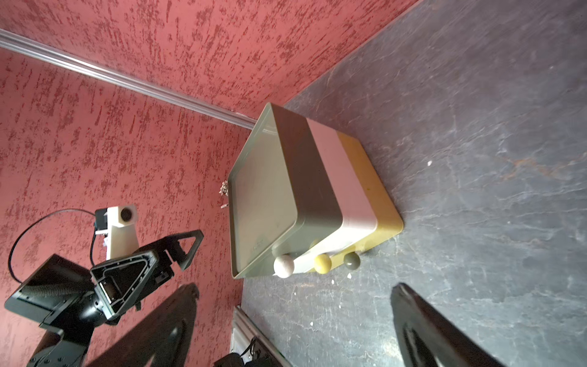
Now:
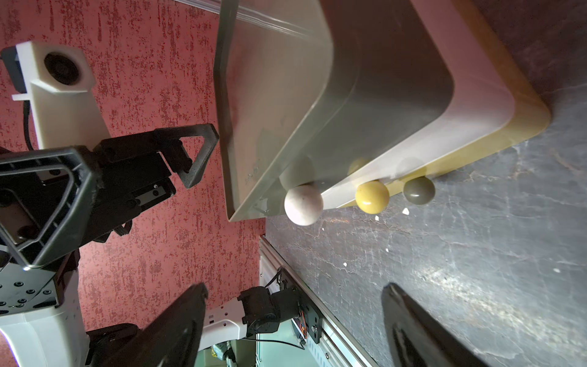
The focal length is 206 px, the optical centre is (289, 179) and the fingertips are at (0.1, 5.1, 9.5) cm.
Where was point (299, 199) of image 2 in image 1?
[282, 262]
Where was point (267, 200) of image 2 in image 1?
[262, 265]
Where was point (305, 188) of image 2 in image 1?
[286, 256]
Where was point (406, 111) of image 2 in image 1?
[326, 227]
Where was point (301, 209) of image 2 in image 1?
[283, 267]
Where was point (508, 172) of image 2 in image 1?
[393, 251]
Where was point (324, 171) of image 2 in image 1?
[296, 247]
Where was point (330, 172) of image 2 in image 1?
[299, 247]
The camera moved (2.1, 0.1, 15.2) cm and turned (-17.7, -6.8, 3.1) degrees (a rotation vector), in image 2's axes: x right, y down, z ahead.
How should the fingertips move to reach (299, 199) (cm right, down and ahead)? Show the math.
In image 1: (282, 262)
Lens distortion: small
With the camera's turn undone = (282, 262) rotated by (17.7, 6.8, -3.1) degrees = (309, 194)
Parallax in x = 309 - 299 = 10 px
Pixels from centre = 309 - 289 = 20 px
Depth = (focal length * move right - pixels from centre * move ahead) / parallax = (206 * 2.1 - 20 * 15.2) / 10 = (432.6 - 304) / 10 = 128.6 / 10 = 12.9 cm
Right of the camera = (x - centre x) * depth / focal length = (299 - 289) * 12.9 / 206 = 0.6 cm
Down from the camera = (y - centre y) * depth / focal length = (199 - 179) * 12.9 / 206 = 1.3 cm
Offset = (right, down, depth) - fingertips = (0.6, 1.3, 12.9) - (0.1, 5.1, 9.5) = (0.5, -3.8, 3.4) cm
If I closed now, would that point be between the fingertips? no
